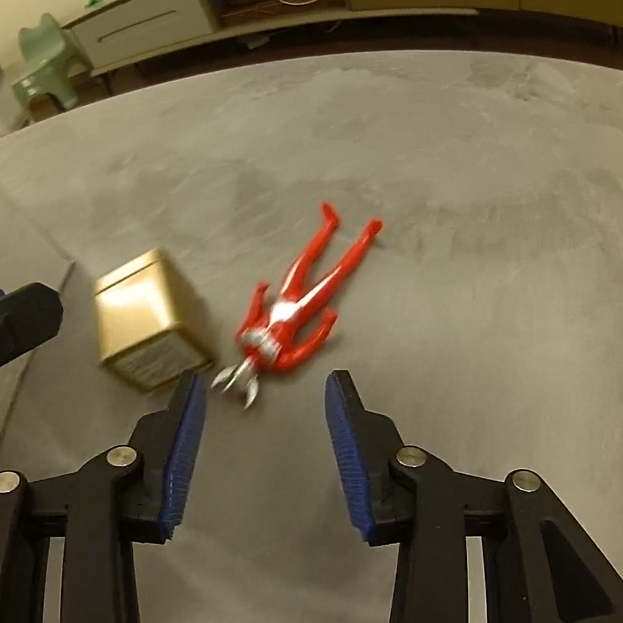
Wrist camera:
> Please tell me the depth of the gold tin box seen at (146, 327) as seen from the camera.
Around 17.3 cm
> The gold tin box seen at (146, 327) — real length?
Around 6.5 cm
